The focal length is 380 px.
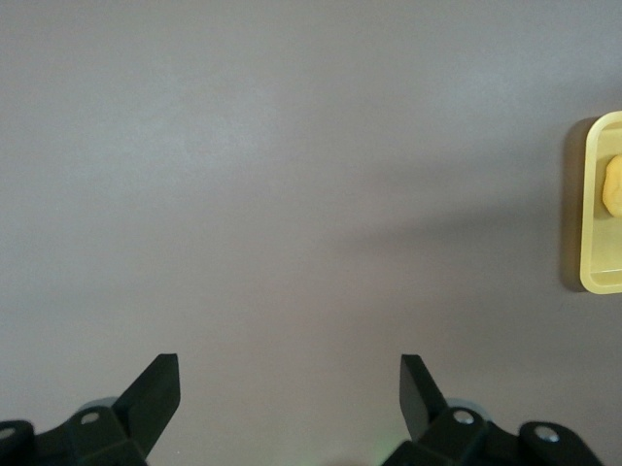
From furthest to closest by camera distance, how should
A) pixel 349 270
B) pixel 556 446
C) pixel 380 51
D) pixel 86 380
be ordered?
pixel 86 380 → pixel 349 270 → pixel 380 51 → pixel 556 446

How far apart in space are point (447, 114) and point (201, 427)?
63.2 cm

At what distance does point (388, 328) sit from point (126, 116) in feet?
1.629

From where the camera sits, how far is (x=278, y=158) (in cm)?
53.7

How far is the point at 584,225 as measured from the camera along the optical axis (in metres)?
0.534

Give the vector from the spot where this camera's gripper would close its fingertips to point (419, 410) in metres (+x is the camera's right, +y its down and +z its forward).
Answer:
(0.045, -0.006, -0.042)

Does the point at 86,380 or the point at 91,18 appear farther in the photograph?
the point at 86,380

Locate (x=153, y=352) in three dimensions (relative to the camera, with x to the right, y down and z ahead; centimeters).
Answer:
(-26.2, 18.9, 60.9)

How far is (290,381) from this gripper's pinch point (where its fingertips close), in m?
0.479

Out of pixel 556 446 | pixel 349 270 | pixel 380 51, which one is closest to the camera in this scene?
pixel 556 446

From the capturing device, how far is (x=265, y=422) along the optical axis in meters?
0.629

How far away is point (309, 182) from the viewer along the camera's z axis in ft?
1.782

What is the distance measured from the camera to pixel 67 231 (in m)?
0.569

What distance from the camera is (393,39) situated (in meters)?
0.500

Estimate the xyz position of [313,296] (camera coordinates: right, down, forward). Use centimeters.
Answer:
(-0.1, 9.1, 58.0)

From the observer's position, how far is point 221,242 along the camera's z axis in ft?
1.856

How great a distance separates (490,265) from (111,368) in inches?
24.67

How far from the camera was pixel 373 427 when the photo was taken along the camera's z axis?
0.624 m

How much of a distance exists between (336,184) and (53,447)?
1.551 feet

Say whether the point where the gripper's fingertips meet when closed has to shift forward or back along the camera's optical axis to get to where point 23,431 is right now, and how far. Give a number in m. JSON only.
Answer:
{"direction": "back", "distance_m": 0.062}

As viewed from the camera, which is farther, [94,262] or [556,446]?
[94,262]

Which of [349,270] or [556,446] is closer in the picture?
[556,446]

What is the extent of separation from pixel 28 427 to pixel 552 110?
0.621 m

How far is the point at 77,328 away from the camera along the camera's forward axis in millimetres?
604

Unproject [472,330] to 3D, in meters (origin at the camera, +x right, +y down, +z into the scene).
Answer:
(0.247, 0.146, 0.584)

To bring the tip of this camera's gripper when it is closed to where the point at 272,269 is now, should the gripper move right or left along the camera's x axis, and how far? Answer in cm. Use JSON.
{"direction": "left", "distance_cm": 5.2}

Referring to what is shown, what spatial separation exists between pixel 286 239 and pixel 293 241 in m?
0.012
